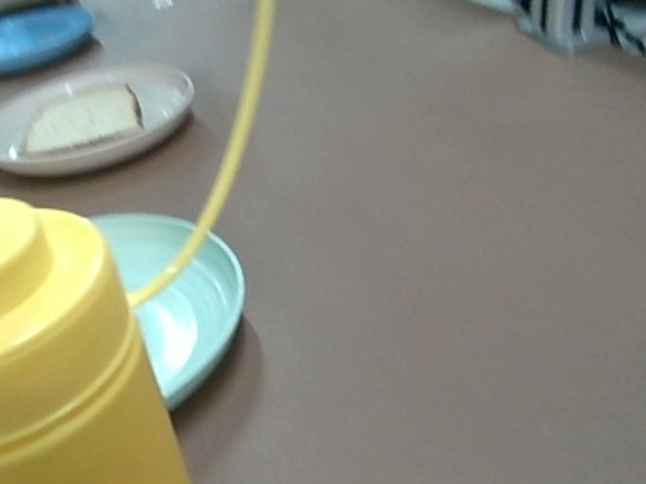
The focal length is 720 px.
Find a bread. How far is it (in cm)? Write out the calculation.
Location: (94, 116)
Edge pixels: (26, 135), (137, 104)
Span in pixels = sqrt((137 - 26)**2 + (135 - 104)**2) = 115 px
Real span ~ 10.2 cm
Distance = focal length * real span / span in pixels = 720 * 10.2 / 115 = 63.9 cm
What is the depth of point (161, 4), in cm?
100.0
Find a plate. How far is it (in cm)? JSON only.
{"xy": [164, 92], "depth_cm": 66.9}
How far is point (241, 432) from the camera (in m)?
0.329
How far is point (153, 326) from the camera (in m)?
0.391
